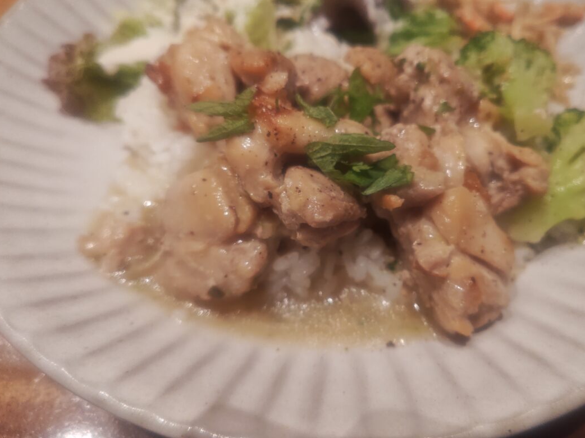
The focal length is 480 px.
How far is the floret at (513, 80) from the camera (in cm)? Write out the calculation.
Edges: (474, 35), (548, 134)
Physical size ≈ 4.0 cm
Apparent size = √((548 - 474)² + (134 - 35)²) = 124 px
Distance = focal length · physical size / apparent size = 480 · 4.0 / 124 = 15.5 cm
